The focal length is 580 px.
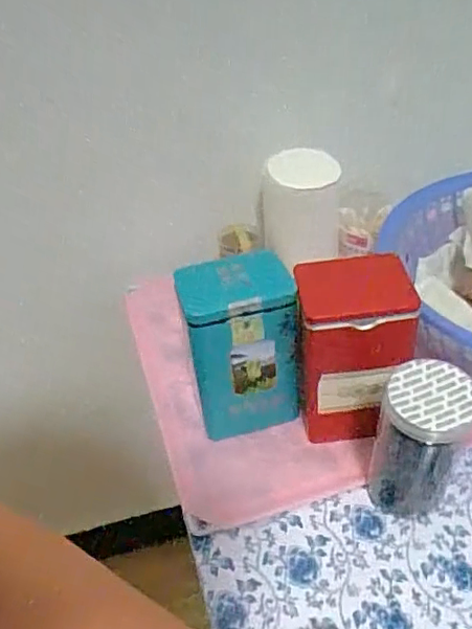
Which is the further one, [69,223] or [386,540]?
[69,223]

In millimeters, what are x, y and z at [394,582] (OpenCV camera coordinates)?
(110, 187, 397)

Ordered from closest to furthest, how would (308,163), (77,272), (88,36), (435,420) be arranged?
(435,420)
(88,36)
(308,163)
(77,272)

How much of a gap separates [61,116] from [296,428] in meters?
0.364

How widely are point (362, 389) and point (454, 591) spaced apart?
0.504 feet

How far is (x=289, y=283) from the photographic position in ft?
1.445

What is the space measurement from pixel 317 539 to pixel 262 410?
114 millimetres

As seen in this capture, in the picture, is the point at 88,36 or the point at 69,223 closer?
the point at 88,36

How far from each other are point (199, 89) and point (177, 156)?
0.097m

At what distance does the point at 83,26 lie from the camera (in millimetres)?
460

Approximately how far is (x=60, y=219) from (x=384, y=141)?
379 millimetres

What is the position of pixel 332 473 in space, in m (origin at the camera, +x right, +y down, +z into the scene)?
(0.078, 0.129, 0.467)

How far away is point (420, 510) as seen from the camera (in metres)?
0.435

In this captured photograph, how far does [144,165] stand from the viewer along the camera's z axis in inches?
22.62

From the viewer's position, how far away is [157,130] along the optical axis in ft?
1.736

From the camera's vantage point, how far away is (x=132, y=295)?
69.4cm

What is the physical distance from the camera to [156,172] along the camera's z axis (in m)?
0.575

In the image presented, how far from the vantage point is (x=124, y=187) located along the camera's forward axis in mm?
608

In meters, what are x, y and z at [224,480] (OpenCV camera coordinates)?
(-0.010, 0.138, 0.479)

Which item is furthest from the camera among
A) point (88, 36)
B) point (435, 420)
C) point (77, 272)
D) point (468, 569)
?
point (77, 272)

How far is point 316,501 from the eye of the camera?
45.1cm

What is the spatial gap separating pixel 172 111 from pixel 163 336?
235mm
